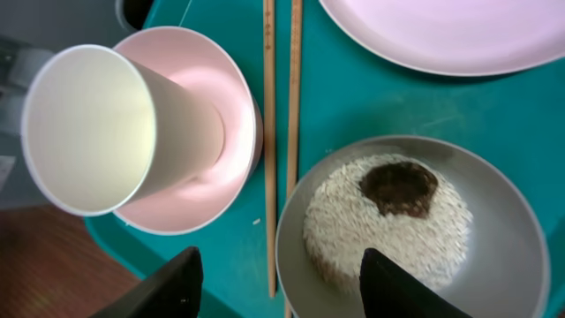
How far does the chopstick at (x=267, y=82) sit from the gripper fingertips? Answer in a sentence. Distance is 12.8 cm.
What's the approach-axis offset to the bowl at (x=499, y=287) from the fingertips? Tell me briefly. The bowl at (x=499, y=287): 2.5 cm.
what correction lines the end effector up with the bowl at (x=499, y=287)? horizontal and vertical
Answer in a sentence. The offset is 10.3 cm right and 3.9 cm down.
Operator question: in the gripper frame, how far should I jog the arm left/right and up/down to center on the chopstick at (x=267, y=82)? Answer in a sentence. The sideways and vertical offset from the gripper's axis to the chopstick at (x=267, y=82) is 0.9 cm left and 3.7 cm up.
